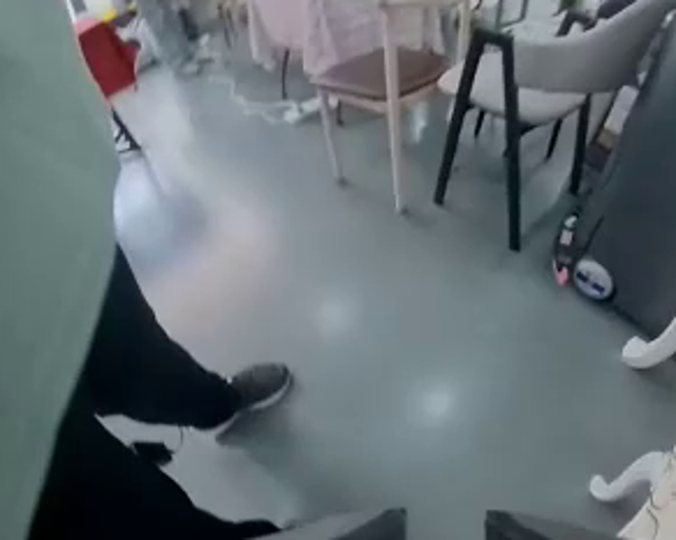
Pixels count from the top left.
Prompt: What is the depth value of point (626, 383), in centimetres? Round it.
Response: Somewhere near 71 centimetres.

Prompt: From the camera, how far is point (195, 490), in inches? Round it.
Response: Around 32 inches.

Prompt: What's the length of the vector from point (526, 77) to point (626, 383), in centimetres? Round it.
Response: It's about 85 centimetres.

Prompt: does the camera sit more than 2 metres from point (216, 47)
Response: yes

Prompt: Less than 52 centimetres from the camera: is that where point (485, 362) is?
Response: no

